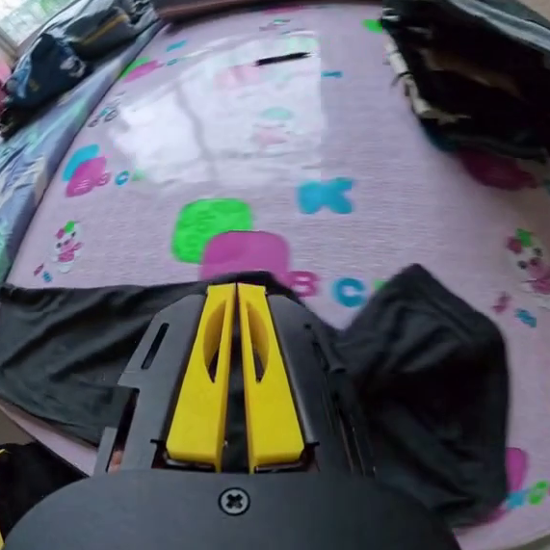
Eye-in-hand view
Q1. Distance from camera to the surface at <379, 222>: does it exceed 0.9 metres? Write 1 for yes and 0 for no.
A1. 0

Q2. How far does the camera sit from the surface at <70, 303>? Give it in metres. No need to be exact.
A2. about 0.47 metres

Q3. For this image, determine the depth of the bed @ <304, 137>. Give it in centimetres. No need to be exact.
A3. about 54 centimetres

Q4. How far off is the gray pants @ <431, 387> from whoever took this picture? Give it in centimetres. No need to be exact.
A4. about 32 centimetres

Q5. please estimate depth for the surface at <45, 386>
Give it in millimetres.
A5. about 418 millimetres

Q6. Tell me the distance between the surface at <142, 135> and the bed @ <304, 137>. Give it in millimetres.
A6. about 457 millimetres

